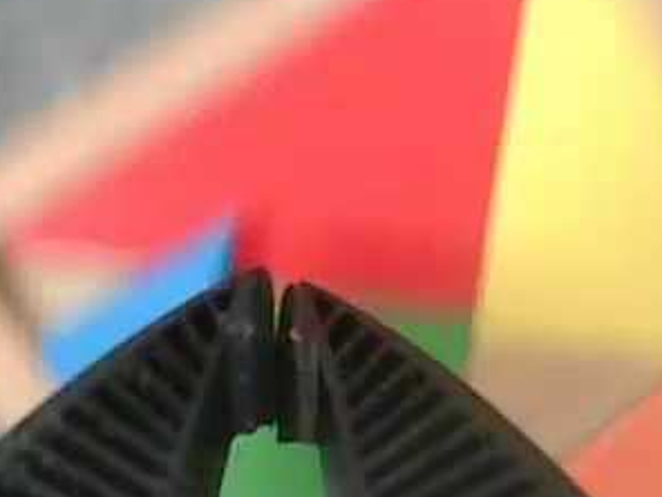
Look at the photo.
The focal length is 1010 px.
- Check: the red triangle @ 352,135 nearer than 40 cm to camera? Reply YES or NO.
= YES
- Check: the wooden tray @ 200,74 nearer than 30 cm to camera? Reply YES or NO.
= YES
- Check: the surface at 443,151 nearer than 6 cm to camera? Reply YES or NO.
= NO
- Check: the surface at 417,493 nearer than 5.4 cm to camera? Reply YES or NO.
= NO
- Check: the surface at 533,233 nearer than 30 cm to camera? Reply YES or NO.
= YES
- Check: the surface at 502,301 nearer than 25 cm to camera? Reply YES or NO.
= YES
